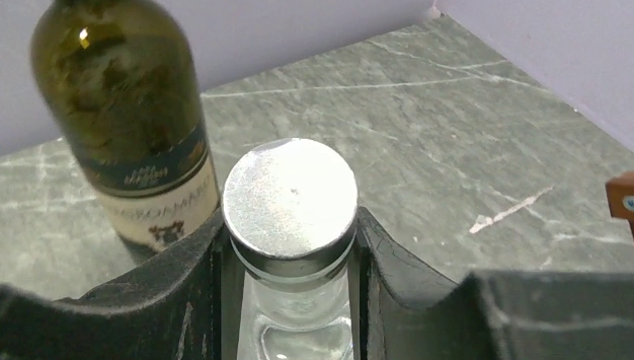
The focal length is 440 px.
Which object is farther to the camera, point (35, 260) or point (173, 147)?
point (35, 260)

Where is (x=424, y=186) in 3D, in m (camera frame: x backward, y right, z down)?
(-0.411, 0.101, 0.005)

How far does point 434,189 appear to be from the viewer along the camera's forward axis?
40.9 cm

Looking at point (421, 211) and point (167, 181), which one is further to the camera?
point (421, 211)

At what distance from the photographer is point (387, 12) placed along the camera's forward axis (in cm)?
58.3

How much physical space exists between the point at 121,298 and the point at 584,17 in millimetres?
534

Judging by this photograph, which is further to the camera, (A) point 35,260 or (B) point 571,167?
(B) point 571,167

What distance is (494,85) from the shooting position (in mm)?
510

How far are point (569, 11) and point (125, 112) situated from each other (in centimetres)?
47.7

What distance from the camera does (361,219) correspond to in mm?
124

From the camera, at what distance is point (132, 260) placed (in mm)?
325

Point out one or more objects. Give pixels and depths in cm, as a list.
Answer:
- pale label [165,211]: 25.8 cm

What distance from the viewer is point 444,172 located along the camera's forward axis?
422 millimetres

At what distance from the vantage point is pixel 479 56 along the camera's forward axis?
546mm

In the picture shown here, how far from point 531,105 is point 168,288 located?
504 millimetres

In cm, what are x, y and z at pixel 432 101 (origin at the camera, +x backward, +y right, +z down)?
(-48.5, 12.9, -8.7)

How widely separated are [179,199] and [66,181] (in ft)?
0.651

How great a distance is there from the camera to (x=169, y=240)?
283 mm
